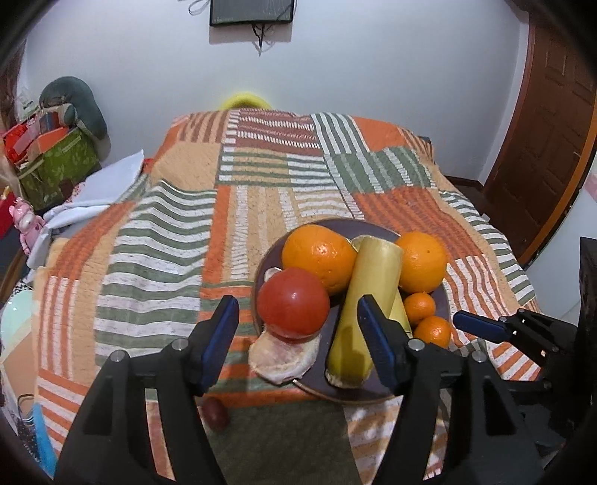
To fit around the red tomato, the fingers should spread 4.6 cm.
